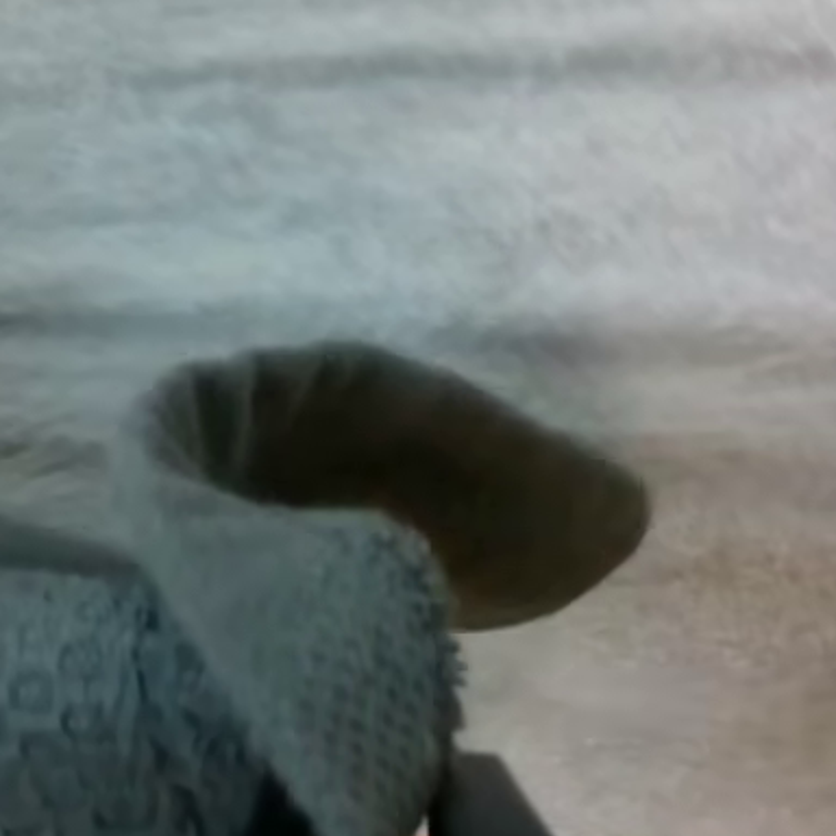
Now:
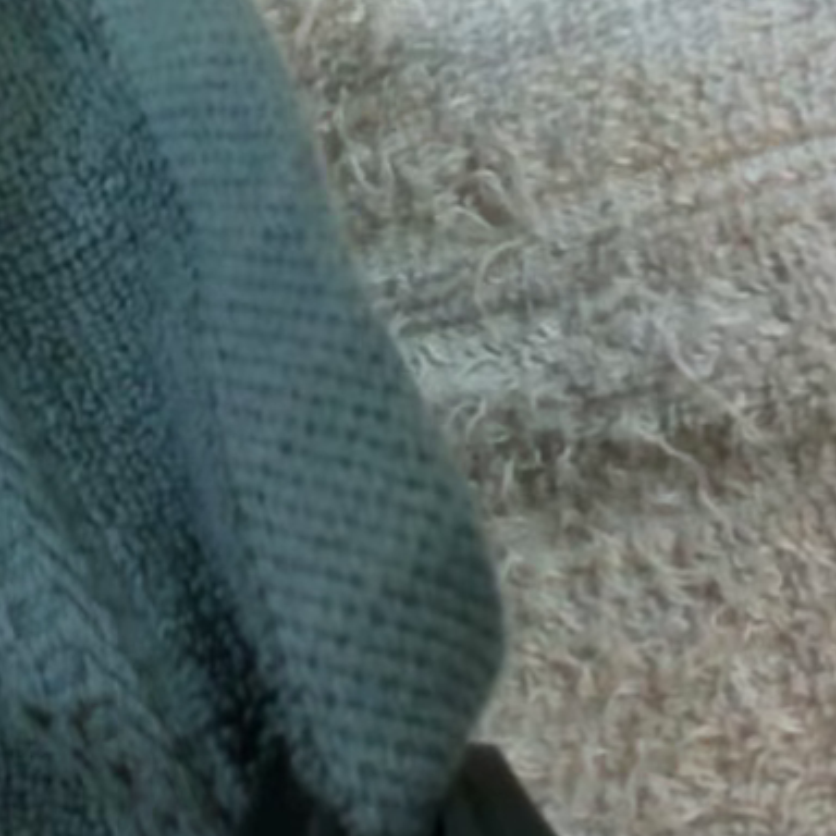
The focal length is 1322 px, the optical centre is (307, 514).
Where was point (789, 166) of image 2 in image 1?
out of view
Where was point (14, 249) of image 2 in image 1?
out of view
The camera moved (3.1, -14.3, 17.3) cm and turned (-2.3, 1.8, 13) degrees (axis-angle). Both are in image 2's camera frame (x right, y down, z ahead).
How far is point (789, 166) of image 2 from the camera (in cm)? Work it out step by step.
Match in image 1: out of view, so can't triangulate
Depth by eye ≈ 14.1 cm
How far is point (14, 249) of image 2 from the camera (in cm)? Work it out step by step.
Match in image 1: out of view, so can't triangulate
Depth by eye ≈ 14.8 cm
